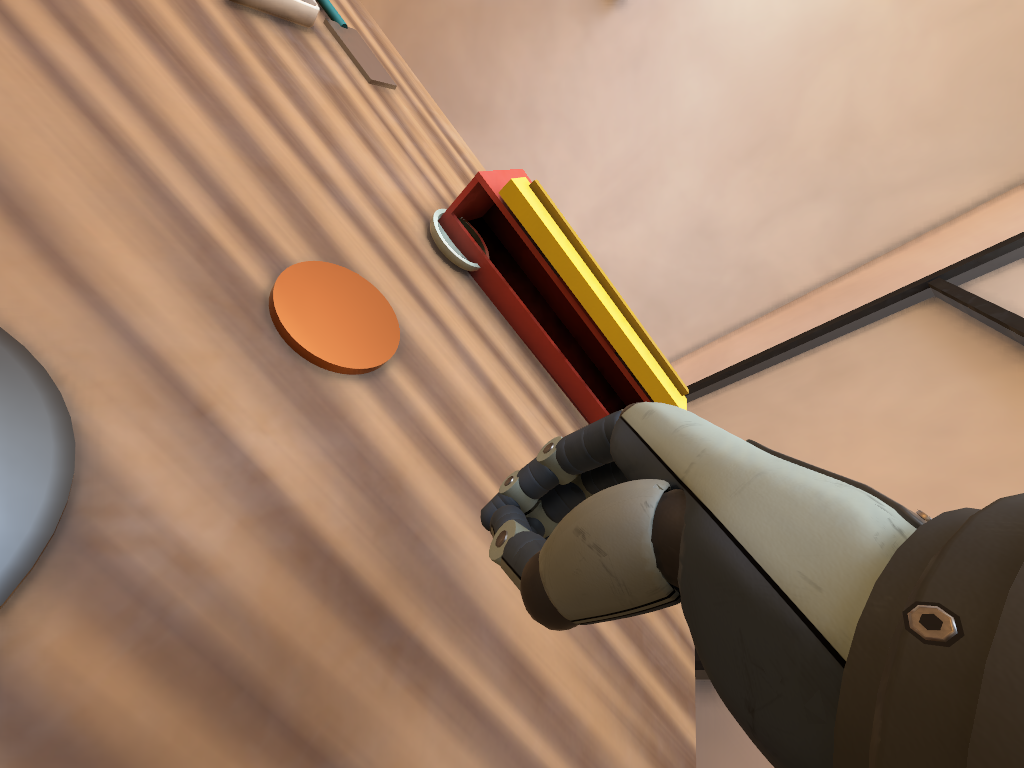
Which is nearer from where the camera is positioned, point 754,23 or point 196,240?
point 196,240

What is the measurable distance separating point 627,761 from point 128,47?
2.028ft

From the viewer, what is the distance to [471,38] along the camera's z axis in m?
1.475

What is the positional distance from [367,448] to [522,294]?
1.023ft

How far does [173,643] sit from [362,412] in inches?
5.55

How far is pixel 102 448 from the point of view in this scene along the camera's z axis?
0.165 meters

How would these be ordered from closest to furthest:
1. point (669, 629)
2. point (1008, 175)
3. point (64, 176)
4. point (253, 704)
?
point (253, 704) < point (64, 176) < point (669, 629) < point (1008, 175)

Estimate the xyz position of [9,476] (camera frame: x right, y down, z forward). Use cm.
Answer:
(-18.1, 3.3, 13.8)

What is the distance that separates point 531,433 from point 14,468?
0.316 meters

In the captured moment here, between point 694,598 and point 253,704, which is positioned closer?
point 694,598

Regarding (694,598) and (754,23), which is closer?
(694,598)

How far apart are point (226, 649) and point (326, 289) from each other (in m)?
0.213

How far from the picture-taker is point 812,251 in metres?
1.396

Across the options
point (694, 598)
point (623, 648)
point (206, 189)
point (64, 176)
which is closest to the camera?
point (694, 598)

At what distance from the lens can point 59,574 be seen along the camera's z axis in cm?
14.3

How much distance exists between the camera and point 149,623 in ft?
0.500

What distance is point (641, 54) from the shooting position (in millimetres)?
1315

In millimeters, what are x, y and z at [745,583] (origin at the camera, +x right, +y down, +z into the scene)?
(33, 28, 54)

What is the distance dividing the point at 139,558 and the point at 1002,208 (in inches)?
75.67

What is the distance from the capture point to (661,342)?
1.757 m

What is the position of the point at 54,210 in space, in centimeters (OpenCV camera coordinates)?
(-22.8, -8.7, 19.1)

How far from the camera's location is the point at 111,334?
0.185 m

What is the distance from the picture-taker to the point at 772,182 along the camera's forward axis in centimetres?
134.6
